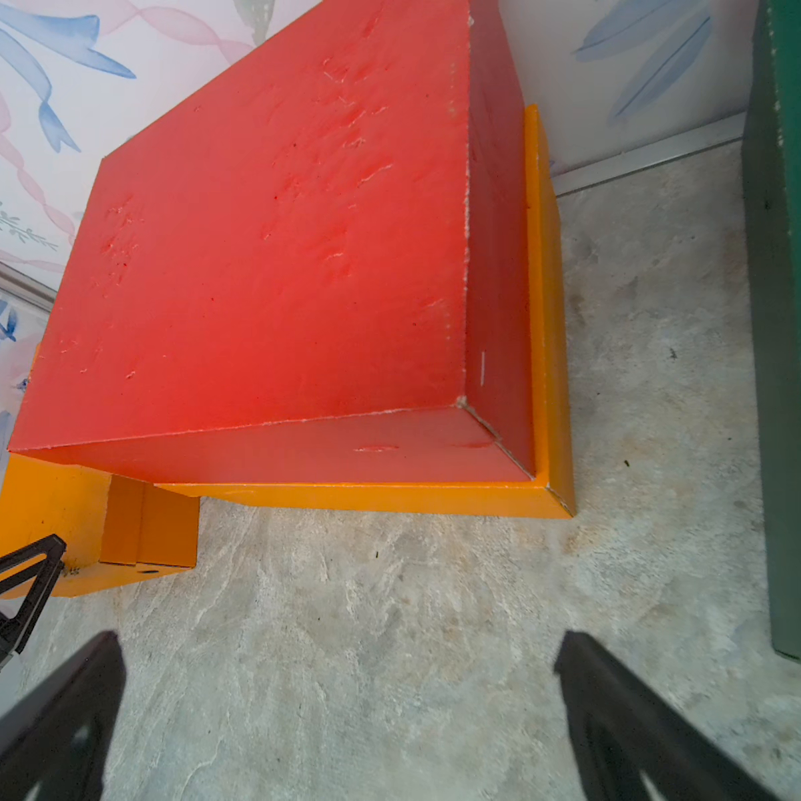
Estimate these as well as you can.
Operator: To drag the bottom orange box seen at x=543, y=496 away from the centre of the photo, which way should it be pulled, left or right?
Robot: right
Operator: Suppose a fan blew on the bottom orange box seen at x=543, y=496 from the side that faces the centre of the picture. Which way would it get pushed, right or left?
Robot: right
